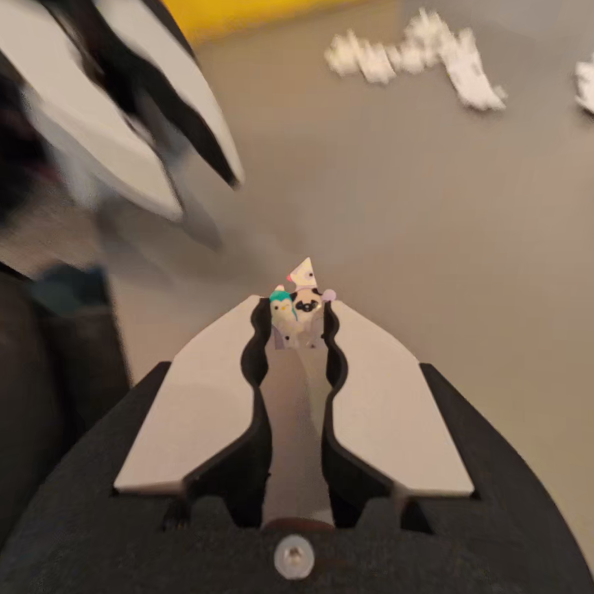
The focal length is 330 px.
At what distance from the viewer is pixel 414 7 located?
336mm

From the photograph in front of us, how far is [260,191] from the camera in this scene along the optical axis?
0.251 meters

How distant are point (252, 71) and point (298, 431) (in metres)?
0.306

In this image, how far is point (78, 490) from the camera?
0.058m

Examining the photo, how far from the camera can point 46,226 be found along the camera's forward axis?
1.162m

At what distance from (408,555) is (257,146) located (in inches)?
10.96

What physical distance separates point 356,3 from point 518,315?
0.336 m

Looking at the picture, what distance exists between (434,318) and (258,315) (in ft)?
0.412

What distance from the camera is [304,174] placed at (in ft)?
0.838

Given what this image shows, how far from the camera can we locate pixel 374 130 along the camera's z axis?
270mm

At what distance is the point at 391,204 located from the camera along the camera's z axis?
0.778 feet

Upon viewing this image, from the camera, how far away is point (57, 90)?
12.9 cm

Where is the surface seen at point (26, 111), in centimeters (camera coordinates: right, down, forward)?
(-10.1, -6.8, 13.1)

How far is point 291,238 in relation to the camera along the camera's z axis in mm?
231

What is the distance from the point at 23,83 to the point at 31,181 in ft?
0.528

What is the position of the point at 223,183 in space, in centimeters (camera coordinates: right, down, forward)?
(-5.5, -8.3, 25.8)

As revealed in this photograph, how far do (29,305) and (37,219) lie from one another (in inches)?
47.27

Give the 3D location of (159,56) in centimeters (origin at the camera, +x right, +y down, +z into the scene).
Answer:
(-6.2, -10.7, 16.1)

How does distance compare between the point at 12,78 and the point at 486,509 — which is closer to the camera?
the point at 486,509
